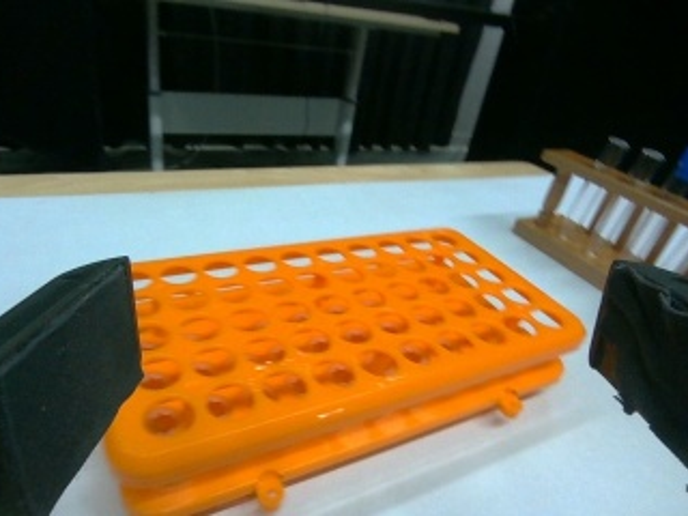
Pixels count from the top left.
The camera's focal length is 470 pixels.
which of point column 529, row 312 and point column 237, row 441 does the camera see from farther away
point column 529, row 312
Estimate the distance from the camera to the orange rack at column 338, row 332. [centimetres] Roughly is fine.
23cm
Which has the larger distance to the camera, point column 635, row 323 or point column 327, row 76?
point column 327, row 76
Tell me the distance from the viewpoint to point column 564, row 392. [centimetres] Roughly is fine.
29cm
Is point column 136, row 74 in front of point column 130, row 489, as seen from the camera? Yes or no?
no
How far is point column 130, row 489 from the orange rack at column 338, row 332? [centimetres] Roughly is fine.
11cm
